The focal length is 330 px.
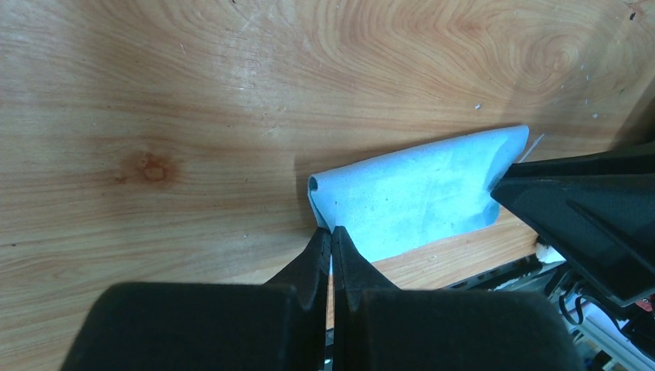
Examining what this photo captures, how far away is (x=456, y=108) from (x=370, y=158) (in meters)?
0.049

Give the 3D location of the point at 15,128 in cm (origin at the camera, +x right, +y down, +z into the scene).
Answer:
(-7.6, -1.4, 7.9)

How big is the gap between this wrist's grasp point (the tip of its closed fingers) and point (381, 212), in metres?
0.027

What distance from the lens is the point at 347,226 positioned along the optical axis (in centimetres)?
15.3

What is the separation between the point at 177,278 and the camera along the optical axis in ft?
0.415

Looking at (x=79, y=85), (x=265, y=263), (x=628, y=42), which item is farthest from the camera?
(x=628, y=42)

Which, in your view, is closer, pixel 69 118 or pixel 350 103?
pixel 69 118

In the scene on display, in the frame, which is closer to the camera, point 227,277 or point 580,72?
point 227,277

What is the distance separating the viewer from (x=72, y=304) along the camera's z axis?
0.109m

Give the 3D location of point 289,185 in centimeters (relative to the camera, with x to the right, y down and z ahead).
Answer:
(-1.7, -0.1, 12.9)

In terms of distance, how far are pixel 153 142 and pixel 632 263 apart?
21.3cm

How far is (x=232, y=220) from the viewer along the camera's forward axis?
0.124 metres

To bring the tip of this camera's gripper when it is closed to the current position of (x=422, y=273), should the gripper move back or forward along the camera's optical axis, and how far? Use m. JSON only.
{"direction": "forward", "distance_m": 0.074}

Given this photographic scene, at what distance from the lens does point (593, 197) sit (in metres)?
0.158

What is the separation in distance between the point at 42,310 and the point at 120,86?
7.8 centimetres

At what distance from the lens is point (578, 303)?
41.2 centimetres

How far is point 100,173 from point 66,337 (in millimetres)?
66

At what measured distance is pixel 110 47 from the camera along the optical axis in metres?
0.079

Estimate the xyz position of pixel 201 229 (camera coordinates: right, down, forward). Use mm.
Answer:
(-47, 14, 119)

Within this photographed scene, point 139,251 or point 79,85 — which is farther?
point 139,251

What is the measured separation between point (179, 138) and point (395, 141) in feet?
0.284

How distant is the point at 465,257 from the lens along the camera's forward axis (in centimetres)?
24.6

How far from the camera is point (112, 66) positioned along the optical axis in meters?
0.082

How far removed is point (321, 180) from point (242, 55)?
0.179ft

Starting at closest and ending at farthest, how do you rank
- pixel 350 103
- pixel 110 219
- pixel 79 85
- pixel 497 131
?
pixel 79 85 → pixel 110 219 → pixel 350 103 → pixel 497 131

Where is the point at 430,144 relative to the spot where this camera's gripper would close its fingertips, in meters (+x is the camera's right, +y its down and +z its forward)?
(0.046, -0.040, 0.007)

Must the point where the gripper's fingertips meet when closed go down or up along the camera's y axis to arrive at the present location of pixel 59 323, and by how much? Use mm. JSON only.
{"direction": "down", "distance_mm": 27}
